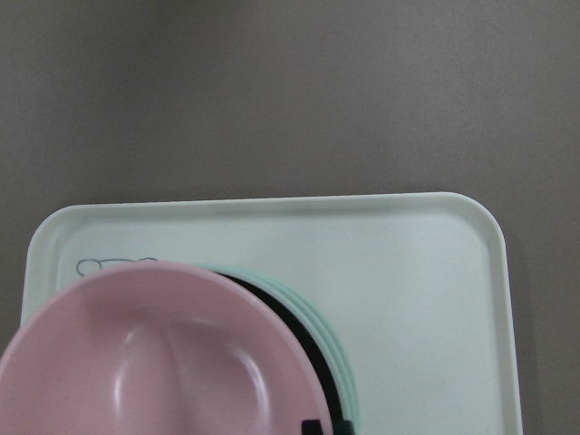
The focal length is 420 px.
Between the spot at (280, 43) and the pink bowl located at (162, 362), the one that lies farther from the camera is the spot at (280, 43).
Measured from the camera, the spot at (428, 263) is 26.0 centimeters away.
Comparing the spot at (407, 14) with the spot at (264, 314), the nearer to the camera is the spot at (264, 314).
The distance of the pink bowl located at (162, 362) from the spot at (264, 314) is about 6.7 centimeters.
